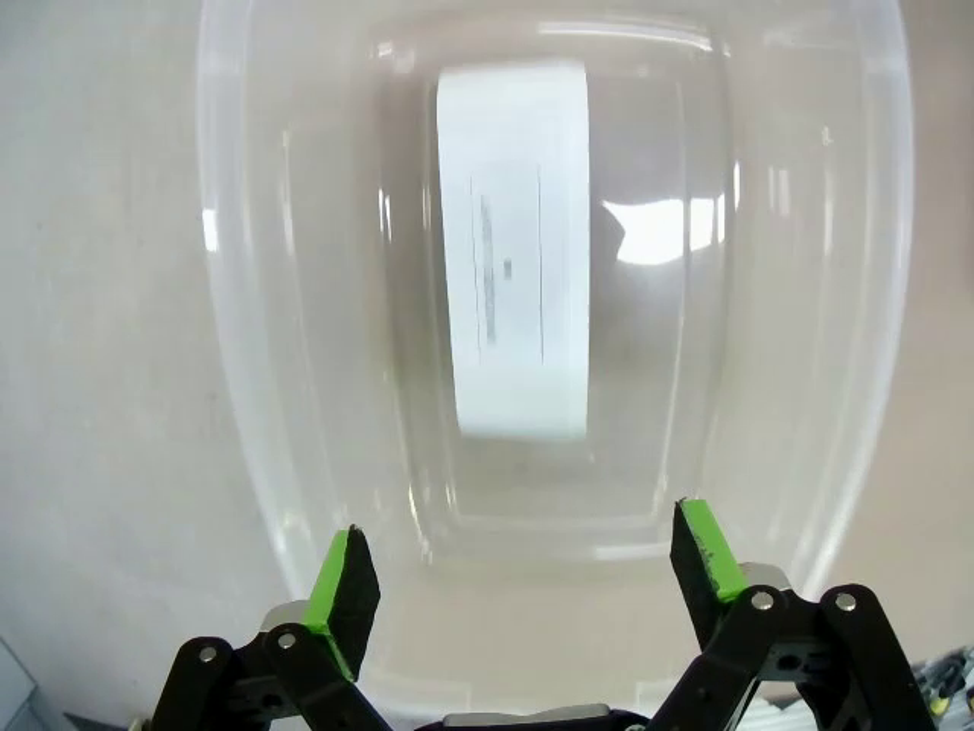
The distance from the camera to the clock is 17.5 centimeters.
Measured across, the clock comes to 4.7 centimeters.
